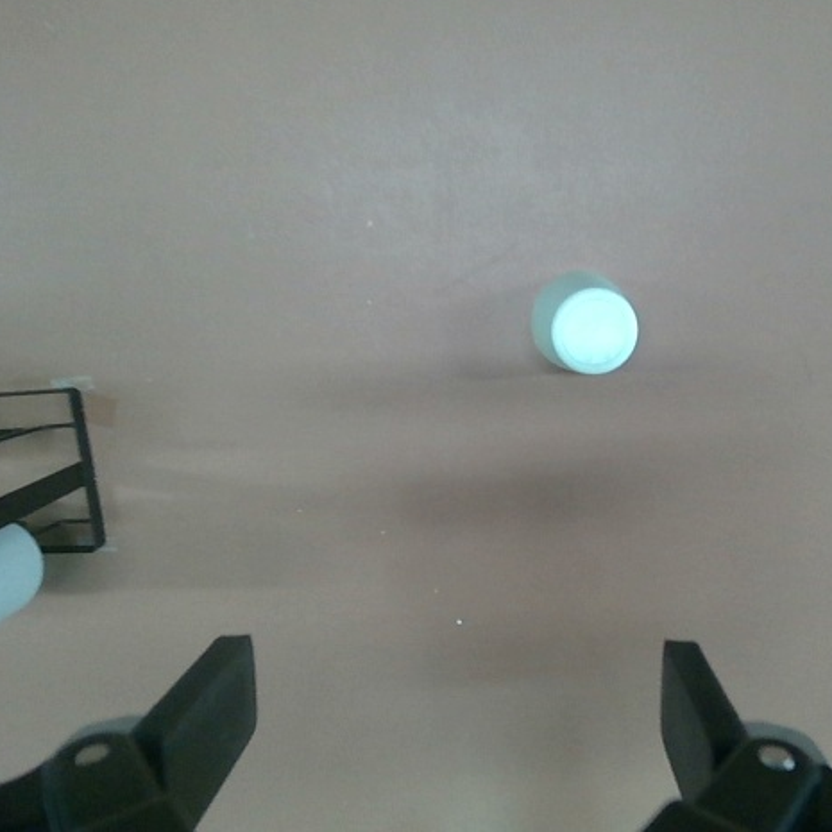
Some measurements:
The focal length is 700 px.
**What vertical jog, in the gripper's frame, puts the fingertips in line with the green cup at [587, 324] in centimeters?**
Up 7.8 cm.

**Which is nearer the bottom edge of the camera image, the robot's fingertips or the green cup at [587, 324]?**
The robot's fingertips.

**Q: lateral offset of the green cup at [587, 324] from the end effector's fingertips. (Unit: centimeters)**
Right 6.3 cm.

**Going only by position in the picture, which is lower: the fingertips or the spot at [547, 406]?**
The fingertips.

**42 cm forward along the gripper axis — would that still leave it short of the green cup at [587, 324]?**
No.

